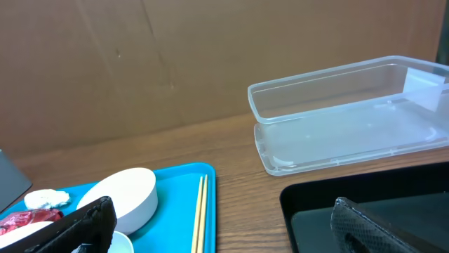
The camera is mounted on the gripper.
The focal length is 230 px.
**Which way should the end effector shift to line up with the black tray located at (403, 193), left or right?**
Right

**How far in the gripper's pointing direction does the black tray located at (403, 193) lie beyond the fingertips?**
0.156m

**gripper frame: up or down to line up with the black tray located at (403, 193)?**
Down

